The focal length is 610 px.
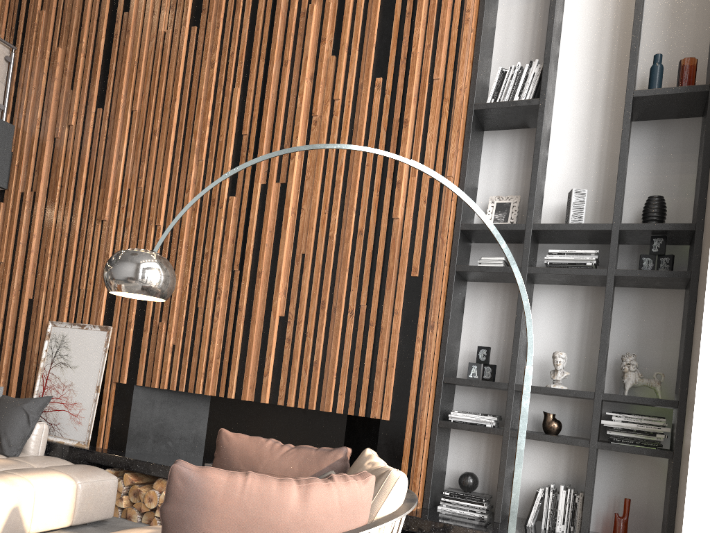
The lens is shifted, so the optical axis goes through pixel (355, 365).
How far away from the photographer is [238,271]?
14.9 ft

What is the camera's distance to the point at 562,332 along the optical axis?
4.05 metres

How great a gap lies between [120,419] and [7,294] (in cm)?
180

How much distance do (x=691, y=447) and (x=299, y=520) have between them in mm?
2115

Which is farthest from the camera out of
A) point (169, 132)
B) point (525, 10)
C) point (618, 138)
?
point (169, 132)

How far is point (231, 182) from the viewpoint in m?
4.65

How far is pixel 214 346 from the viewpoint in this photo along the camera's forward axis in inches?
179

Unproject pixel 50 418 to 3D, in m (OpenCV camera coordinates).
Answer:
(-2.54, 0.45, 5.07)

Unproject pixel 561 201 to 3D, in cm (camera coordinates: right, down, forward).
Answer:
(140, -111, 411)

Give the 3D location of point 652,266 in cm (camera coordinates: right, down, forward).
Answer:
(179, -60, 364)

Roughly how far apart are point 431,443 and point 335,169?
6.62ft

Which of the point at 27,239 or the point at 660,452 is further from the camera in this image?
the point at 27,239

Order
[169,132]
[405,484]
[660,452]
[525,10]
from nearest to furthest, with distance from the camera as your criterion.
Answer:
[405,484]
[660,452]
[525,10]
[169,132]

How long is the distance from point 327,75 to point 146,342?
244 cm

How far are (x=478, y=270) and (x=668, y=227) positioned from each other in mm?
1126

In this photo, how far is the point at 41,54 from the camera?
18.5ft

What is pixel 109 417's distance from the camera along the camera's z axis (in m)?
4.95

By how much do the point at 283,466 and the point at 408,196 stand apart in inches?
79.3

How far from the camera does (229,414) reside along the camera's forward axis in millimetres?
5015

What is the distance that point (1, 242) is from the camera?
5.61 meters

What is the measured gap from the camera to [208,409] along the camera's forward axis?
5102 mm

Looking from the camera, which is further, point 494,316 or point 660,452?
point 494,316
